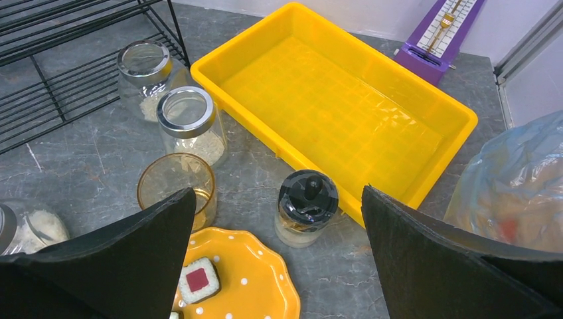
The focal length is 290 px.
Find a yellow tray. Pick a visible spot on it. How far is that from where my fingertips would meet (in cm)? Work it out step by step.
Where the fingertips would meet: pixel (277, 193), depth ≈ 14.9 cm
Yellow tray: pixel (346, 115), depth ≈ 47.9 cm
Ahead = object depth - fingertip depth = 47.9 - 14.9 = 33.0 cm
Right of the fingertips ≈ 11.3 cm
Down from the fingertips ≈ -9.1 cm
Distance = √(ahead² + right² + down²) = √(33.0² + 11.3² + (-9.1)²) = 36.0 cm
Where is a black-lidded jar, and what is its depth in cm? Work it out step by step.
Pixel: (307, 199)
Edge pixels: (279, 192), (327, 223)
Apparent size = √((327 - 279)² + (223 - 192)²) = 57 px
Actual size ≈ 5.7 cm
Distance = focal length × actual size / apparent size = 290 × 5.7 / 57 = 29.0 cm
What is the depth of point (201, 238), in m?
0.358
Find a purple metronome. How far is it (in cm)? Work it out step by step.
Pixel: (427, 53)
Edge pixels: (423, 19), (460, 45)
Apparent size = √((460 - 423)² + (45 - 19)²) = 45 px
Actual size ≈ 6.9 cm
Distance = focal length × actual size / apparent size = 290 × 6.9 / 45 = 44.5 cm
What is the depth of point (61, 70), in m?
0.493
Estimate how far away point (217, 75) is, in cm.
47.5
